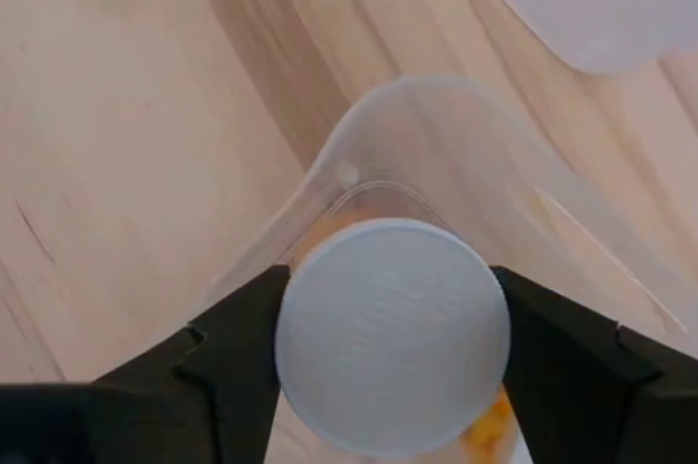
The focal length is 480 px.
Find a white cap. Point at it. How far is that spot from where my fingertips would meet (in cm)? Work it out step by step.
Where the fingertips would meet: pixel (396, 284), depth ≈ 10.9 cm
White cap: pixel (396, 325), depth ≈ 8.4 cm
Forward = object depth - fingertip depth = 8.4 - 10.9 = -2.5 cm
Right of the fingertips ≈ -0.2 cm
Down from the fingertips ≈ 0.3 cm
Total distance = √(forward² + right² + down²) = √((-2.5)² + (-0.2)² + 0.3²) = 2.5 cm
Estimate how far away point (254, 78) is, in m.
0.180
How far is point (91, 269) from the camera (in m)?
0.172
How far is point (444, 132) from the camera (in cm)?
18.3
